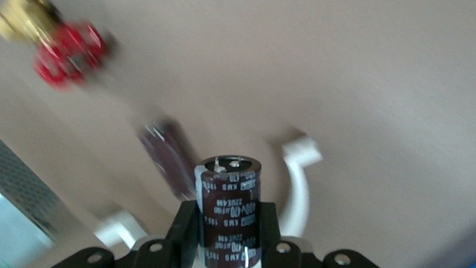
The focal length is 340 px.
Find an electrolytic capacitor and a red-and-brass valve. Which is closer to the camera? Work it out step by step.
Electrolytic capacitor: at (227, 214), depth ≈ 14.3 cm
Red-and-brass valve: at (50, 44), depth ≈ 22.0 cm
Comparison: 14.3 < 22.0
Closer: electrolytic capacitor
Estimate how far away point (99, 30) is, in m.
0.264
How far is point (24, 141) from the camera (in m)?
0.288
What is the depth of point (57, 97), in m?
0.278
